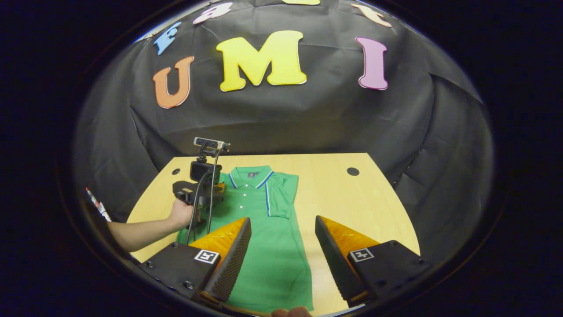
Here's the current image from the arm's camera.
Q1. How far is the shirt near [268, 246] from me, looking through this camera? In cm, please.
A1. It's roughly 30.4 centimeters from the lens.

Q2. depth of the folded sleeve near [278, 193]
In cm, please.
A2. About 46.2 centimeters from the camera.

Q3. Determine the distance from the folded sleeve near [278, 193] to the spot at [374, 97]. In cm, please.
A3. I get 60.5 centimeters.

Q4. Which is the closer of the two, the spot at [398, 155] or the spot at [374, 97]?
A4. That's the spot at [374, 97].

